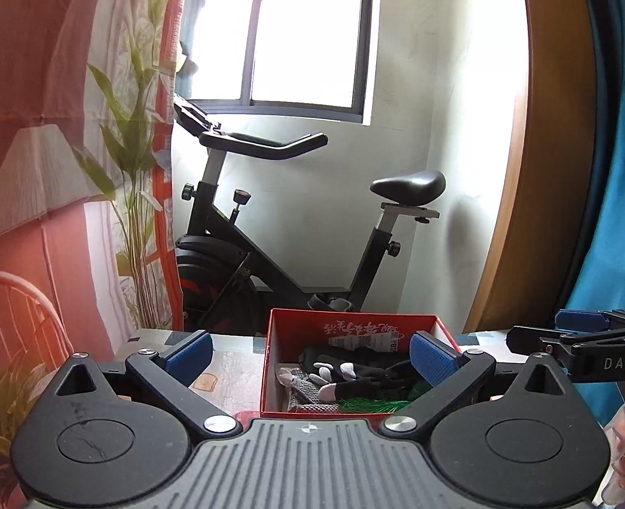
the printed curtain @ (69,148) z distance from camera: 32.4 cm
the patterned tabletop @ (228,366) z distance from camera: 54.1 cm
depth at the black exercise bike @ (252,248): 98.5 cm
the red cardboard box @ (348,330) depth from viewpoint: 52.9 cm
